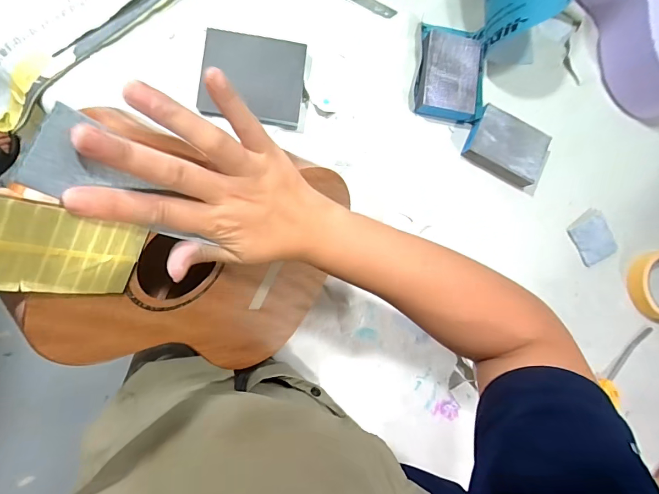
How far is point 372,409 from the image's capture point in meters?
0.462

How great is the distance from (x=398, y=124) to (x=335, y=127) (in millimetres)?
82

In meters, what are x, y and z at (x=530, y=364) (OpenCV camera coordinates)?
(0.143, 0.083, 0.269)

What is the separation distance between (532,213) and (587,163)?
0.106 meters

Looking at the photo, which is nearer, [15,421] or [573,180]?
[573,180]

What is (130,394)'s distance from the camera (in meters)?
0.533

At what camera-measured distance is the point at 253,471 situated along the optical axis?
200 millimetres

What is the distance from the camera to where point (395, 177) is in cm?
48.6

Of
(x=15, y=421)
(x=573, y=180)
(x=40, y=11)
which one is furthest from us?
(x=15, y=421)

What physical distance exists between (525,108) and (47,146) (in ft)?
1.844

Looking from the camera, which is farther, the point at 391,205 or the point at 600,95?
the point at 600,95

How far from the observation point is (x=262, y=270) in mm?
327

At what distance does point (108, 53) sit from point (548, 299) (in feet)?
2.080

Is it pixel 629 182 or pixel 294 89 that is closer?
pixel 294 89

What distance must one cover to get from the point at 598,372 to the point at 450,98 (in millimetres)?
412

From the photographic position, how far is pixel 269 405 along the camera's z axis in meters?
0.323

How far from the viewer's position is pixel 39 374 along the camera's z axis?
1119mm

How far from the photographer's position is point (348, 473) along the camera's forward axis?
20.4 centimetres

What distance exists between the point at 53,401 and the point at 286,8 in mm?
1257

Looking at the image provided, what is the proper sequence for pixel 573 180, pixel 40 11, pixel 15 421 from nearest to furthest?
1. pixel 40 11
2. pixel 573 180
3. pixel 15 421

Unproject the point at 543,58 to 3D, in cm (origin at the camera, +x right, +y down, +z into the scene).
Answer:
(29.9, -26.4, 53.0)

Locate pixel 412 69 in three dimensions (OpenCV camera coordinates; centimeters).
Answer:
(11.0, -23.5, 50.1)

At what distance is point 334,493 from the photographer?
18.5 cm
